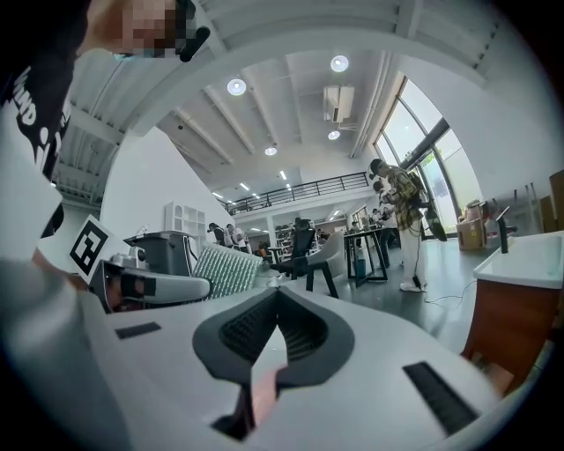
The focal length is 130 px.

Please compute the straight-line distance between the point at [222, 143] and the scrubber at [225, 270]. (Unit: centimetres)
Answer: 723 cm
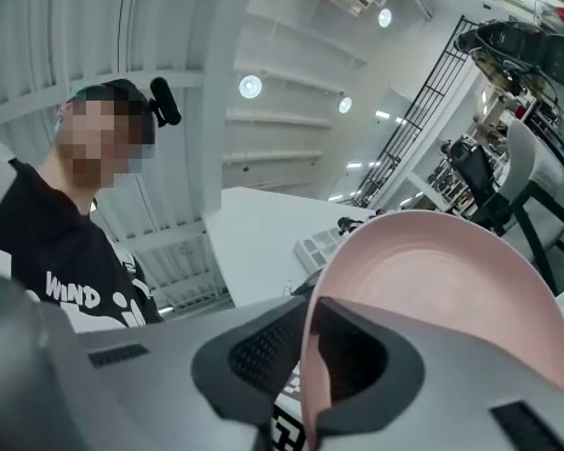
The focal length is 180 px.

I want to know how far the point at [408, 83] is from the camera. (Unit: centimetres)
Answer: 376 cm
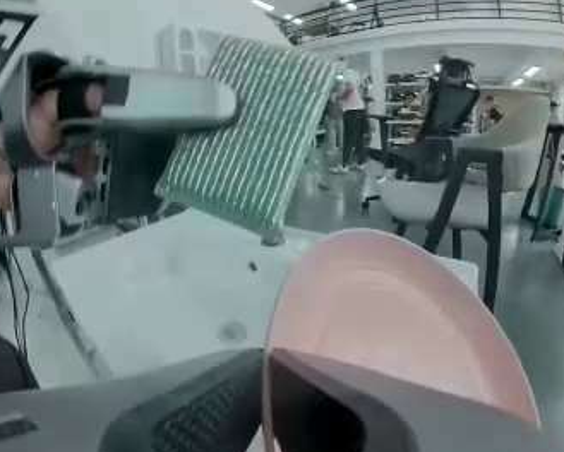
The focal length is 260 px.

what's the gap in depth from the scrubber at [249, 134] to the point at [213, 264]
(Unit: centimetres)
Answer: 31 cm
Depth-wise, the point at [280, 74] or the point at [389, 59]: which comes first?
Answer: The point at [280, 74]
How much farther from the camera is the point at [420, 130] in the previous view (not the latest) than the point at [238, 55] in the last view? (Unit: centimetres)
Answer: 397 cm
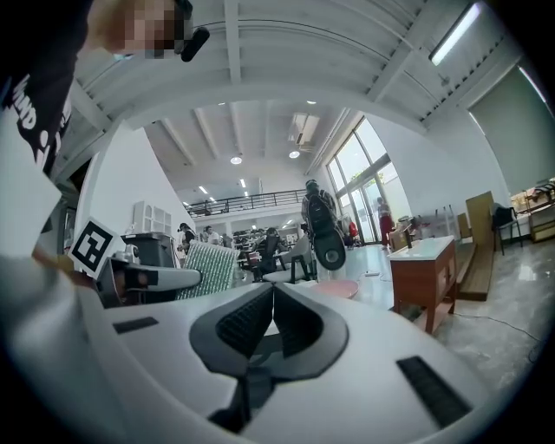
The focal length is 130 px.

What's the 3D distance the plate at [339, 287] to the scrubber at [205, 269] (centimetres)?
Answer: 62 cm
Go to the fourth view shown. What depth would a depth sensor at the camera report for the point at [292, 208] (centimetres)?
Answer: 688 cm
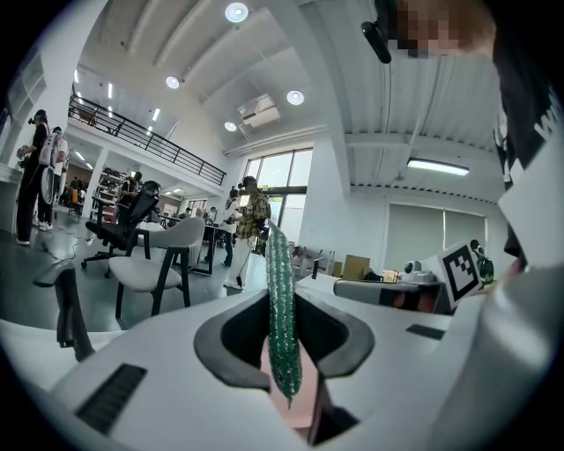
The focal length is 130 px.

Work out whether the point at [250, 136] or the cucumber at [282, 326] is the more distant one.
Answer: The point at [250, 136]
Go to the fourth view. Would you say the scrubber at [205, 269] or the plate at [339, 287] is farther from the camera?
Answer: The plate
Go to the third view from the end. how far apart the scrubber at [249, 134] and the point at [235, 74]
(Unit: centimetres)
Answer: 4 cm
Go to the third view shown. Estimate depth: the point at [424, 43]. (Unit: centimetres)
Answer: 426 cm
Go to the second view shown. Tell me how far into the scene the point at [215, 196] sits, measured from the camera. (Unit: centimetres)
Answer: 206 cm
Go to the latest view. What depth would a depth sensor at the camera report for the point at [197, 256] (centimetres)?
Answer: 67 cm
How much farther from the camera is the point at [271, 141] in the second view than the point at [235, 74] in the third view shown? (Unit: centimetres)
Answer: 582 cm
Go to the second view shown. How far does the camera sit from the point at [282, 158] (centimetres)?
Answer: 664 cm
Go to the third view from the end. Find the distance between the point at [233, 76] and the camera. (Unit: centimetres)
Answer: 15 cm
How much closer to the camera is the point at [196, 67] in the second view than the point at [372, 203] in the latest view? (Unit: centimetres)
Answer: 209 cm
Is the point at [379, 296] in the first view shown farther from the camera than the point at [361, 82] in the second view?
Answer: No
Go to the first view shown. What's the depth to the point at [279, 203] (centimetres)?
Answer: 685 cm
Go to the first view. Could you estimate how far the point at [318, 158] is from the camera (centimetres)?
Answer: 615 cm
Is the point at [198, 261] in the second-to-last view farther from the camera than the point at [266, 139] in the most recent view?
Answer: No
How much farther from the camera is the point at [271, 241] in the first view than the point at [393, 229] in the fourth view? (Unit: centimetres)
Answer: 327 cm
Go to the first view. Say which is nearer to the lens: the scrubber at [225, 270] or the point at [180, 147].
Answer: The scrubber at [225, 270]
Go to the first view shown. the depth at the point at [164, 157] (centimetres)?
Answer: 212 cm
